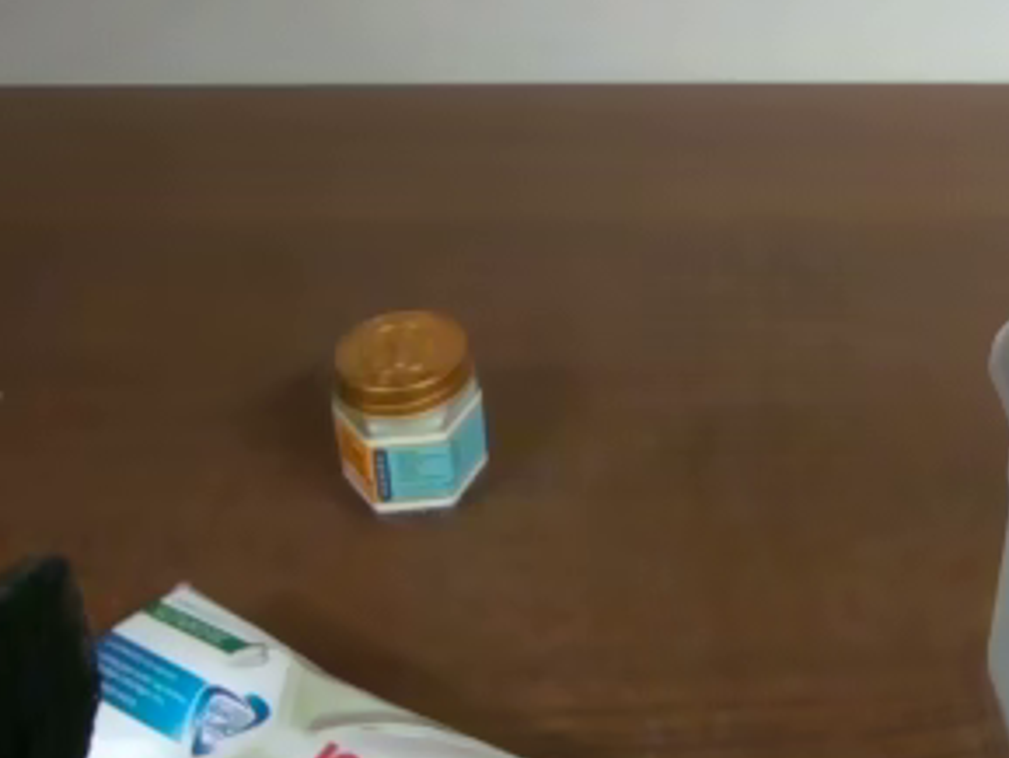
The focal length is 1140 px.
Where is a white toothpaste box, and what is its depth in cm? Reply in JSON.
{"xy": [249, 749], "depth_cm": 23.9}
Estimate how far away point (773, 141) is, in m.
0.571
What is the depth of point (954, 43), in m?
0.624
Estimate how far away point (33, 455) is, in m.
0.367
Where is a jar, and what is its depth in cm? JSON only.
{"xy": [406, 382], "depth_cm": 32.5}
